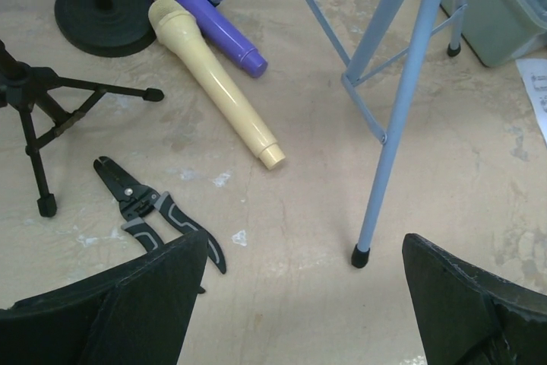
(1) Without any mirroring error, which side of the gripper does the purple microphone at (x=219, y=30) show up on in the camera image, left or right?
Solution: left
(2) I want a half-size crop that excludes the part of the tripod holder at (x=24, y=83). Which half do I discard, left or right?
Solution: left
